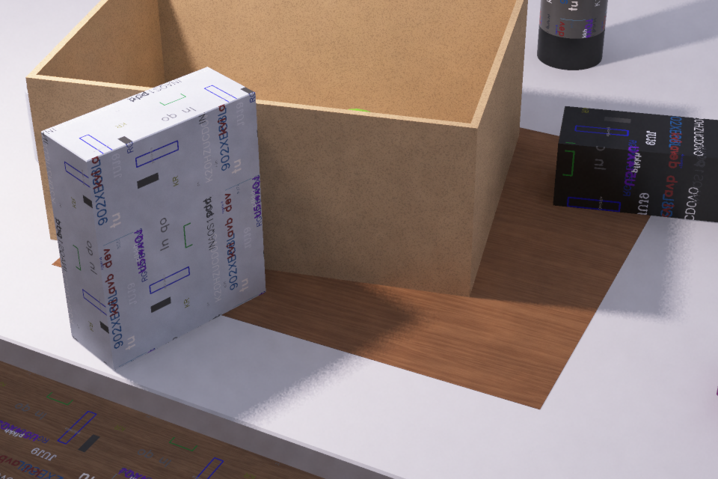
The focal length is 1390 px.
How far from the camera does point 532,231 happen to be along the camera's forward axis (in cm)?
131.4

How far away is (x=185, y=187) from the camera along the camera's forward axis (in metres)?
1.11

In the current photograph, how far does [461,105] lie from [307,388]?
451 millimetres

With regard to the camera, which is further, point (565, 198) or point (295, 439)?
point (565, 198)

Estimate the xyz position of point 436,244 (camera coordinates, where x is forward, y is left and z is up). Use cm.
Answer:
(120.5, -6.7, -0.4)

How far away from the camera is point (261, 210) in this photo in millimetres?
1187

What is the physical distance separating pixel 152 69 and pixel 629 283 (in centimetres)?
57.0

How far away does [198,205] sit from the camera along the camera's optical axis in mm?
1132

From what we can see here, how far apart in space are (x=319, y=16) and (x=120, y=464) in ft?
2.86

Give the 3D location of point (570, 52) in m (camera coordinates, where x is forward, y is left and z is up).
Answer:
(1.584, -0.241, 0.214)

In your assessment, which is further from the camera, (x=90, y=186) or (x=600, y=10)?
(x=600, y=10)

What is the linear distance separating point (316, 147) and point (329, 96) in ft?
1.05

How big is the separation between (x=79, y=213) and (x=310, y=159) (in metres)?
0.21

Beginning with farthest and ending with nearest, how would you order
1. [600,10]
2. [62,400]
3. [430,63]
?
[62,400] → [600,10] → [430,63]

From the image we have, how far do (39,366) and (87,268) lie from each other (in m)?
0.13

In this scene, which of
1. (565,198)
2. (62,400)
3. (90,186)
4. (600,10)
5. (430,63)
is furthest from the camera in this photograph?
(62,400)

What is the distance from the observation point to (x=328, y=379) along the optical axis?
3.720ft

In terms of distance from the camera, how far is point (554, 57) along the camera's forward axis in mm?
1595

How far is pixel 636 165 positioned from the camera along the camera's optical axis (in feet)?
4.29

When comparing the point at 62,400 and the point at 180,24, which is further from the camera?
the point at 62,400

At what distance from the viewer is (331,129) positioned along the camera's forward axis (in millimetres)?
1167

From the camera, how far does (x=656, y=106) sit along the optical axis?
1.52 m

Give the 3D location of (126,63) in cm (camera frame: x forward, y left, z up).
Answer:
(141.8, 23.7, 17.9)
